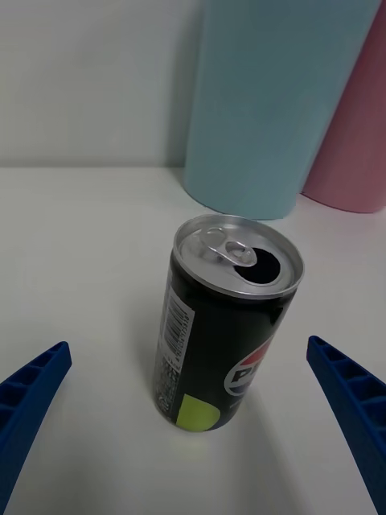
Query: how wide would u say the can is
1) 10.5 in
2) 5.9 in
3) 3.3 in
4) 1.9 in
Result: 4
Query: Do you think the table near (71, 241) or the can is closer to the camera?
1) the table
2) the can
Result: 2
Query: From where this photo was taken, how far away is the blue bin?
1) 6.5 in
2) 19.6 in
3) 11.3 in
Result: 3
